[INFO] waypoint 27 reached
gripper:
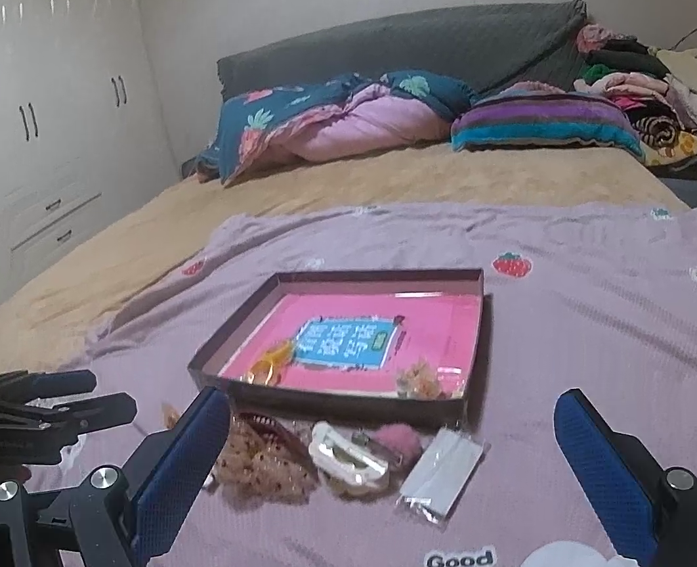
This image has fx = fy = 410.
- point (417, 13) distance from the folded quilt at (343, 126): 1.1 m
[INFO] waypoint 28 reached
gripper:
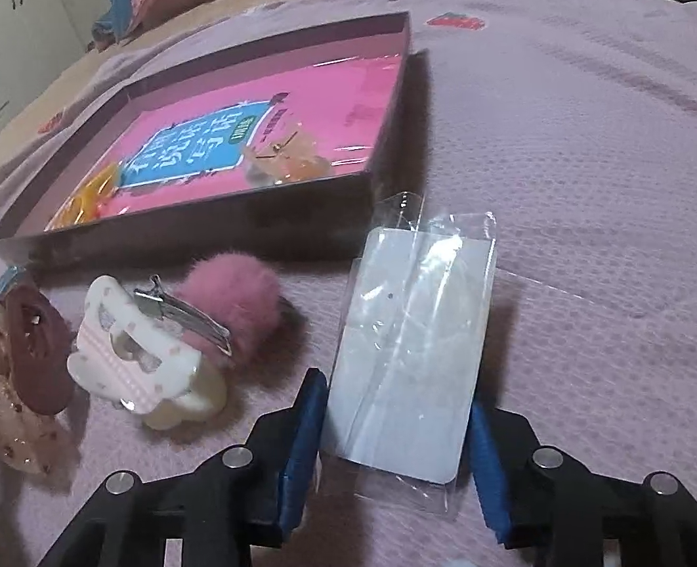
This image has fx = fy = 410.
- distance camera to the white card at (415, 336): 0.1 m
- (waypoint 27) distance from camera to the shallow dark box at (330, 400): 0.4 m
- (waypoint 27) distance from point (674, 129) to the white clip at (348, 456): 1.7 m
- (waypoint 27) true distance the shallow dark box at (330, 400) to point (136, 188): 2.8 m
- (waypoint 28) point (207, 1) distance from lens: 1.0 m
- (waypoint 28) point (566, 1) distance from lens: 0.3 m
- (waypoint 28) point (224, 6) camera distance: 0.8 m
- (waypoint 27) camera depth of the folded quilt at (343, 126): 1.4 m
